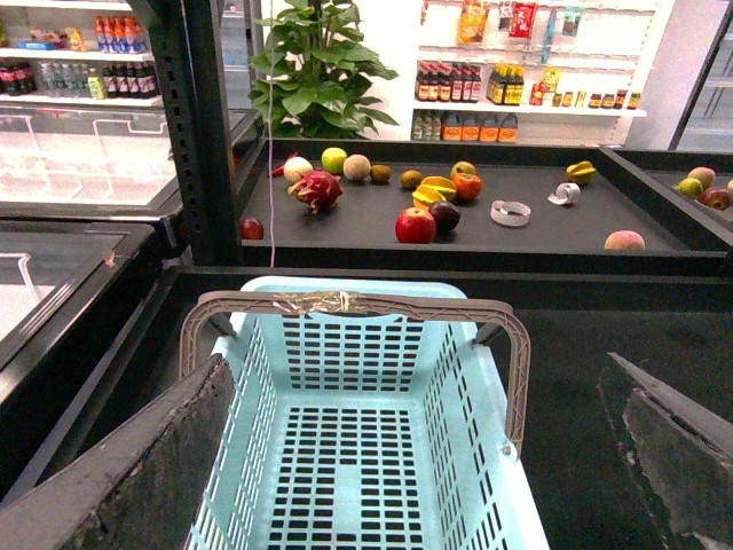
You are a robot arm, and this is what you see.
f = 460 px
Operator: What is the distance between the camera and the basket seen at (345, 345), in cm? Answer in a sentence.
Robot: Seen from the camera, the basket seen at (345, 345) lies at a depth of 68.2 centimeters.
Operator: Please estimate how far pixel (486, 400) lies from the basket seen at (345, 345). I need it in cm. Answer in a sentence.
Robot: The basket seen at (345, 345) lies at a distance from pixel (486, 400) of about 26.5 centimeters.
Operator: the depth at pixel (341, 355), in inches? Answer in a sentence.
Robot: The distance between the lens and pixel (341, 355) is 27.1 inches.
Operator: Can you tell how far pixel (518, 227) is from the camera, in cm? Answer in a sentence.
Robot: The distance between the lens and pixel (518, 227) is 123.5 centimeters.
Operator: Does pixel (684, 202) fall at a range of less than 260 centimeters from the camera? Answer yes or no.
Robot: Yes.
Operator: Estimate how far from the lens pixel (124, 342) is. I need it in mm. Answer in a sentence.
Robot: Measured from the camera, pixel (124, 342) is 695 millimeters away.
